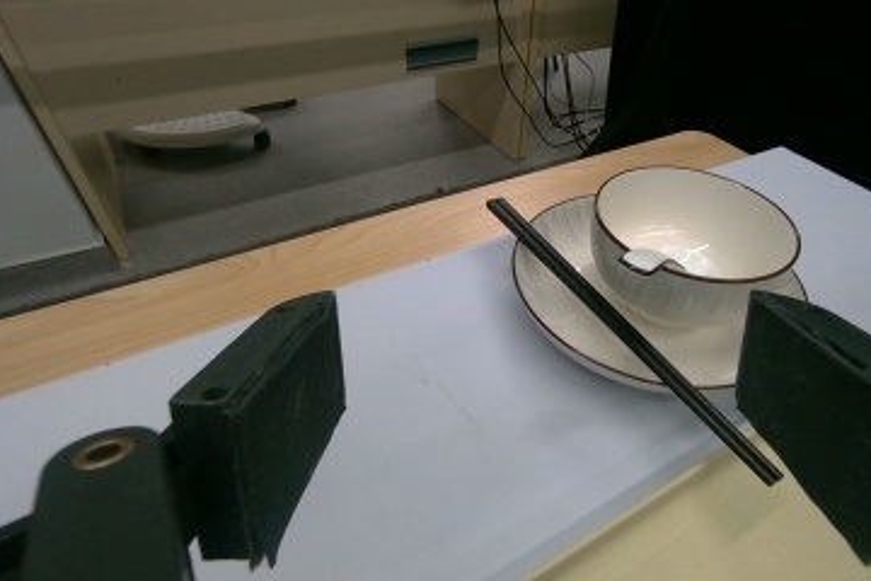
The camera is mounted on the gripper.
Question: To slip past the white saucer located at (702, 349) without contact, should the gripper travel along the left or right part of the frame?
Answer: left

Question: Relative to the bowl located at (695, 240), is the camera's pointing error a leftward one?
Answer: yes

